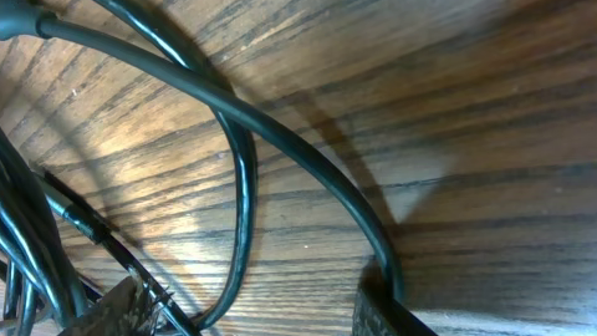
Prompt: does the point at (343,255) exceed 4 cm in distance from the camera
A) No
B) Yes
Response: B

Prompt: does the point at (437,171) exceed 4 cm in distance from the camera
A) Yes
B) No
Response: A

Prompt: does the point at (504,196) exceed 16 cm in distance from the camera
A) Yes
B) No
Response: B

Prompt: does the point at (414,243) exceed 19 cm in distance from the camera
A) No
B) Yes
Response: A

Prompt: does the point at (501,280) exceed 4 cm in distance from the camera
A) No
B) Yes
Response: B

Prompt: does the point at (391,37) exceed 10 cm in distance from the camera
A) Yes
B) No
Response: B

